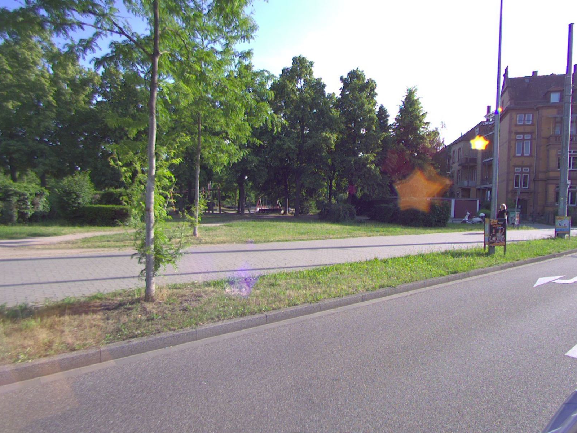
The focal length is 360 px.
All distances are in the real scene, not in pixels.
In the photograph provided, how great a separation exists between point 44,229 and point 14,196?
4.61m

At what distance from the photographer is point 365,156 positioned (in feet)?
90.8

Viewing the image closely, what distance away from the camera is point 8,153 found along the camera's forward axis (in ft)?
87.0

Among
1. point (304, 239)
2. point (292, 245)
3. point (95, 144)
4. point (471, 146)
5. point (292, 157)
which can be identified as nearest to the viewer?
point (292, 245)

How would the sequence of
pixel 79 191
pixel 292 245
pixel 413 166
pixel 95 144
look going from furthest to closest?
pixel 413 166
pixel 95 144
pixel 79 191
pixel 292 245

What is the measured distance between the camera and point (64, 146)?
26.0 meters

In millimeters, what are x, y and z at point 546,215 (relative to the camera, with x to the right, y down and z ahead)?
(27989, -49, 37989)

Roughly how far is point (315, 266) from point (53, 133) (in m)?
27.6

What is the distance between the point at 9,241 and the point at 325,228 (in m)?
12.9

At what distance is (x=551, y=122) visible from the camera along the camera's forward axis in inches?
1527

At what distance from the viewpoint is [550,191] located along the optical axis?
3838 centimetres

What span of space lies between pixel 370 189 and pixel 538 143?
981 inches

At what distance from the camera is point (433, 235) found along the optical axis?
1702 cm

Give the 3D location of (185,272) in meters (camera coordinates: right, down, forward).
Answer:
(-2.04, 1.06, 7.16)

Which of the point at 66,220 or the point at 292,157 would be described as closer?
the point at 66,220

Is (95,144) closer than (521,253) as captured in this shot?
No

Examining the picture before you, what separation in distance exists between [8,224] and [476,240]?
805 inches

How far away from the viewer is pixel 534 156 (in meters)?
40.0

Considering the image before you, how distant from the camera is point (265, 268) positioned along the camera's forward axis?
25.4ft

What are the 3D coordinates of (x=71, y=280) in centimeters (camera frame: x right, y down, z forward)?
(-364, 104, 615)

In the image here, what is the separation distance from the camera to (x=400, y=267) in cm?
839

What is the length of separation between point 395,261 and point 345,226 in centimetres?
1203

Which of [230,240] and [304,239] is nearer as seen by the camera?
[230,240]
